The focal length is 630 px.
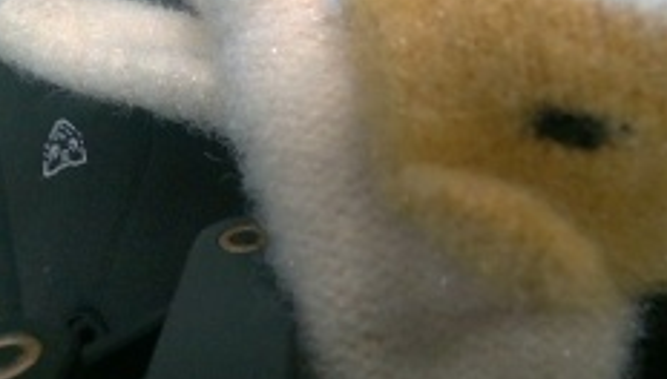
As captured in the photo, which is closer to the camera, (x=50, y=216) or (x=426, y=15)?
(x=426, y=15)

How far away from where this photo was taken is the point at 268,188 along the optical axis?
73 mm

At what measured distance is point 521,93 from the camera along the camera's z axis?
56mm

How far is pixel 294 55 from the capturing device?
0.071 m

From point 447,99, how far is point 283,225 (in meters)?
0.025

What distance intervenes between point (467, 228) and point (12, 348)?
0.153ft

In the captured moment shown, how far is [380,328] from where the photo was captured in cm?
6.8

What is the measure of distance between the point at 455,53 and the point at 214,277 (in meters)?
0.039

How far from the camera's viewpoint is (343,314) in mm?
69

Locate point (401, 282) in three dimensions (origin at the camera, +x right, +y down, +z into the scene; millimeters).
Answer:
(7, 10, 67)

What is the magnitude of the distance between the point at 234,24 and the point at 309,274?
0.031 m

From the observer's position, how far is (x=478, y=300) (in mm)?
65

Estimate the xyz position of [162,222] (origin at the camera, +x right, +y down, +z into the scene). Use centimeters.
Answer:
(-3.7, 0.7, 14.2)

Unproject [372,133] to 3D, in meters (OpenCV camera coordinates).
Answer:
(0.004, -0.006, 0.066)

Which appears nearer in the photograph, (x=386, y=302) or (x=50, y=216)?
(x=386, y=302)

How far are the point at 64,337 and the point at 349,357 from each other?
2.9 centimetres

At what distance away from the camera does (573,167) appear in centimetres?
5.9

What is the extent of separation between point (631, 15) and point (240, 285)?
0.166ft

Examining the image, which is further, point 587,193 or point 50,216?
point 50,216

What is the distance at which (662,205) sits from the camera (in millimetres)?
59

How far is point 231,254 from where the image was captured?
0.081 meters
